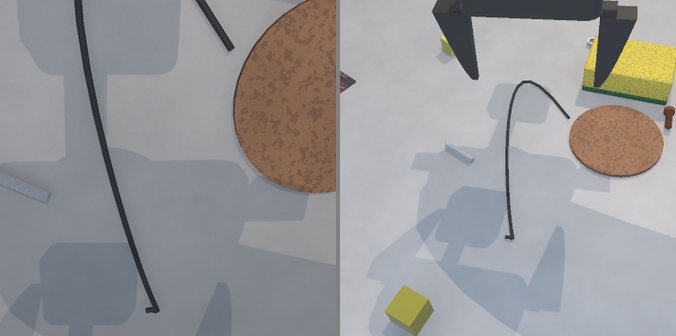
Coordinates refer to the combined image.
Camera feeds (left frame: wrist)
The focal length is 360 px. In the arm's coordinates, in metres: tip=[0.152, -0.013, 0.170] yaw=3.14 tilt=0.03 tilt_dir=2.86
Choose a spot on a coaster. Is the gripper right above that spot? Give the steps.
Coaster: at (304, 97)
Spot straight below the gripper: (165, 157)
Offset right in the image: about 0.070 m
Offset up in the image: about 0.033 m
Image right, in the arm's axes = (cos(yaw), sin(yaw)) = (cos(3.14), sin(3.14)) = (-1.000, 0.002)
Image up, in the arm's axes = (-sin(yaw), cos(yaw)) = (-0.002, -1.000)
Move = offset right * image right + offset up * image up = 0.070 * (-1.000, 0.002) + 0.033 * (-0.002, -1.000) = (-0.070, -0.033) m
New position = tip + move = (0.152, -0.013) + (-0.070, -0.033) = (0.082, -0.046) m
Distance to move = sqrt((-0.070)^2 + (-0.033)^2) = 0.077 m
Lined up (within 0.02 m)? 0.077 >= 0.02, so no
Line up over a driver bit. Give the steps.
Driver bit: at (19, 185)
Spot straight below the gripper: (165, 157)
Offset right in the image: about -0.078 m
Offset up in the image: about -0.013 m
Image right, in the arm's axes = (cos(yaw), sin(yaw)) = (cos(3.14), sin(3.14)) = (-1.000, 0.002)
Image up, in the arm's axes = (-sin(yaw), cos(yaw)) = (-0.002, -1.000)
Move = offset right * image right + offset up * image up = -0.078 * (-1.000, 0.002) + (-0.013) * (-0.002, -1.000) = (0.078, 0.013) m
New position = tip + move = (0.152, -0.013) + (0.078, 0.013) = (0.230, 0.000) m
Distance to move = sqrt(0.078^2 + 0.013^2) = 0.079 m
Lined up before moving (within 0.02 m)? 0.079 >= 0.02, so no
